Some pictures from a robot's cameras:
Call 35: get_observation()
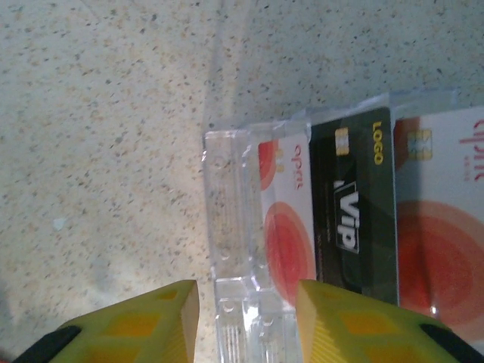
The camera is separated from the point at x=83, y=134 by 20 centimeters.
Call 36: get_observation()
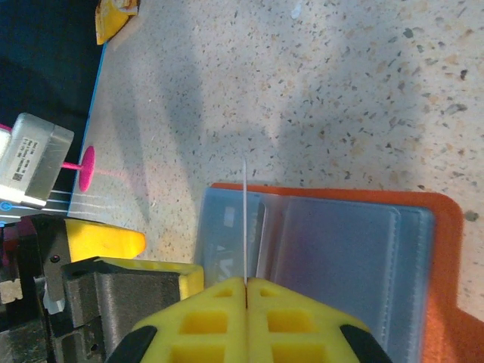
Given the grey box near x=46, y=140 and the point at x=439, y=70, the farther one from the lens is the grey box near x=46, y=140.
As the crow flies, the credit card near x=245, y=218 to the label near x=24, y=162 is 11 centimeters.
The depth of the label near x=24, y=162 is 13 centimeters.
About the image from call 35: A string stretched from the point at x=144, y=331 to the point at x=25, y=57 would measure 21 centimeters.
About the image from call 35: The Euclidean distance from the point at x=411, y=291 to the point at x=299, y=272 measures 5 centimeters.
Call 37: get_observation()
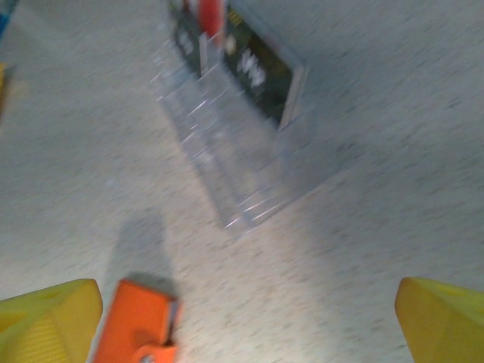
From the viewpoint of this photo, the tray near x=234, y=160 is 28 centimeters away.
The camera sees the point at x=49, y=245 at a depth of 35 centimeters.
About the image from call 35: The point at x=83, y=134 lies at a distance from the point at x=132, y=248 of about 8 centimeters.
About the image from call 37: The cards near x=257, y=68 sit 18 centimeters from the camera.
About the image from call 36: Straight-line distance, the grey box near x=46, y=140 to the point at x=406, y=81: 16 centimeters.
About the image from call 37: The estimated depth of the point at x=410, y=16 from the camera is 26 centimeters.
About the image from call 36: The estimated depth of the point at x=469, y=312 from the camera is 9 centimeters.
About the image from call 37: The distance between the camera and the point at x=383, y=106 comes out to 24 centimeters.
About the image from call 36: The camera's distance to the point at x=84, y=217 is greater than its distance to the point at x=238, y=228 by 29 centimeters.
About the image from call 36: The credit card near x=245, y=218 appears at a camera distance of 15 centimeters.
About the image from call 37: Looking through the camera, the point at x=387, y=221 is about 21 centimeters away.
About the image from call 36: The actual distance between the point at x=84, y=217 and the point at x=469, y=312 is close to 47 centimeters.
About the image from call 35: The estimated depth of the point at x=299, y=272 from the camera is 15 centimeters.
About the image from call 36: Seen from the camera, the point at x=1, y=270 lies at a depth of 13 centimeters.
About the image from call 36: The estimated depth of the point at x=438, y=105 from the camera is 10 centimeters.
